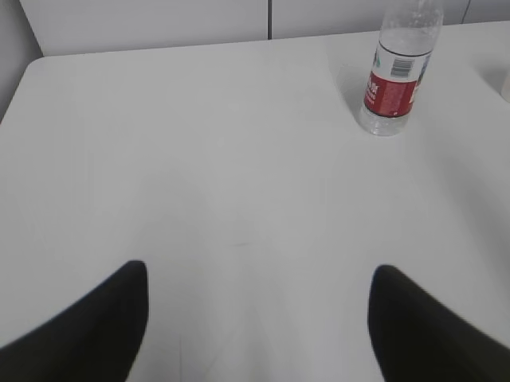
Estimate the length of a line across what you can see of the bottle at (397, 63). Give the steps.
Physical size ≈ 5.8 cm
Opposite edges: (375, 56), (424, 72)
Apparent size = sqrt((424 - 375)^2 + (72 - 56)^2) = 52 px
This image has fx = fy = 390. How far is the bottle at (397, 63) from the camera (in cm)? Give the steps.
Depth = focal length * physical size / apparent size = 390 * 5.8 / 52 = 43.5 cm
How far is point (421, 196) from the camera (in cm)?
44.1
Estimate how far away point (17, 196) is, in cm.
45.0
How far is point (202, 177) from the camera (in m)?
0.466
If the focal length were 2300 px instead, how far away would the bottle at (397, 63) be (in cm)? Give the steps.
Depth = focal length * physical size / apparent size = 2300 * 5.8 / 52 = 256.5 cm
